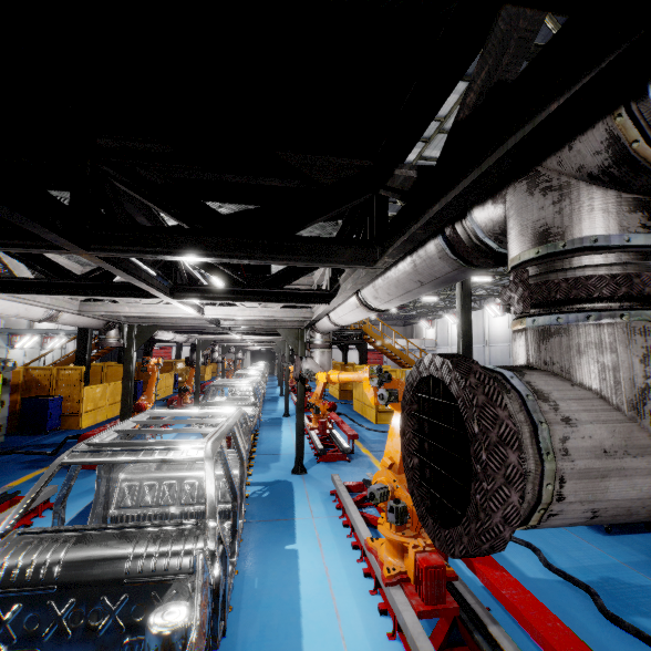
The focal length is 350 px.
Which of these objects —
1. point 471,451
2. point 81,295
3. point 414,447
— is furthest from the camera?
point 81,295

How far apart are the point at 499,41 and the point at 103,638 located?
4060 mm

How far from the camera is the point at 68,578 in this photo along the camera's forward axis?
258 centimetres

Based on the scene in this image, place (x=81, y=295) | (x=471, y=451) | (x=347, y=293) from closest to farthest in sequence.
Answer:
(x=471, y=451), (x=347, y=293), (x=81, y=295)

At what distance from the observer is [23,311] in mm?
4931

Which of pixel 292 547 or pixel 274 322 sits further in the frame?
pixel 274 322

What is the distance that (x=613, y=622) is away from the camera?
3.71 m

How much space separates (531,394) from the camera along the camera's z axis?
100 cm

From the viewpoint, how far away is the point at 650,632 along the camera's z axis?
3602 millimetres

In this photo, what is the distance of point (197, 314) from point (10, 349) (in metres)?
33.0

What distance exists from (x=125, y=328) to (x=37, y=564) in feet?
20.1

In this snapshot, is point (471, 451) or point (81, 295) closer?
point (471, 451)

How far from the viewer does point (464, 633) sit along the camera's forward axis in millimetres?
3412

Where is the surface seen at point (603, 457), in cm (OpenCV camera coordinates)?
(74, 35, 94)

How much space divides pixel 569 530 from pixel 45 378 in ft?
51.7

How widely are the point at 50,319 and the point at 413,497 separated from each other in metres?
6.37

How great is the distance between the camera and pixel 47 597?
8.31ft

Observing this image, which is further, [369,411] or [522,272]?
[369,411]

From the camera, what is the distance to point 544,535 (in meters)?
5.55

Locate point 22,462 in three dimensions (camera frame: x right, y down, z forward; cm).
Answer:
(-759, 343, 898)

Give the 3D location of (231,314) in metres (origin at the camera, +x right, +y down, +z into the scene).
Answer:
(-1.67, -0.19, 6.33)

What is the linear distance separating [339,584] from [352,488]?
274cm

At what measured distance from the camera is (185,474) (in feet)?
16.9
